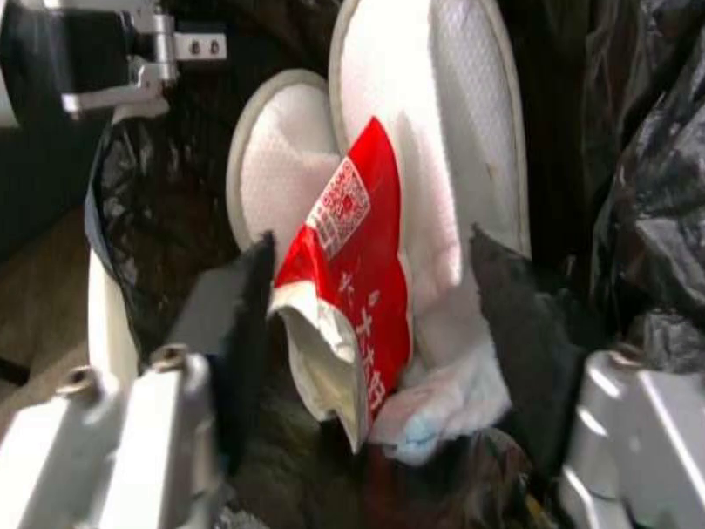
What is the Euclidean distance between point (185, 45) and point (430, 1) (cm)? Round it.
12 cm.
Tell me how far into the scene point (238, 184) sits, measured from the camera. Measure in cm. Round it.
24 cm.
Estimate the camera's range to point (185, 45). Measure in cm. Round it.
22 cm.
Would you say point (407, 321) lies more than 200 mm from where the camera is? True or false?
True.
